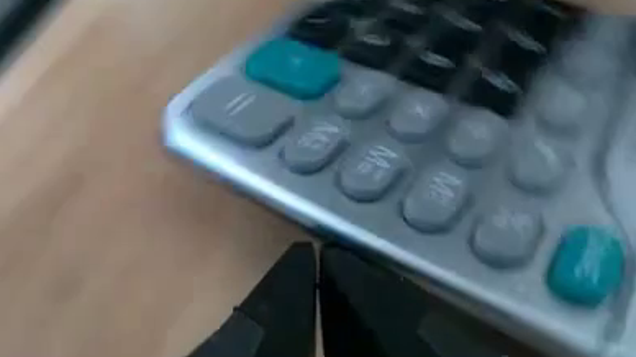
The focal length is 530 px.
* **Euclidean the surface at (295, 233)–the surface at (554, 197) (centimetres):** 6.4
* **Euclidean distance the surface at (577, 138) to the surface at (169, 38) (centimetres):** 12.9
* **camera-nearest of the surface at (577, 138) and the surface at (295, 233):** surface at (577, 138)
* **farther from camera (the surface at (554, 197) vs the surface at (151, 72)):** surface at (151, 72)
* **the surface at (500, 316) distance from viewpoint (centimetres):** 10.3
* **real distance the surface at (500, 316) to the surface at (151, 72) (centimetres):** 12.9
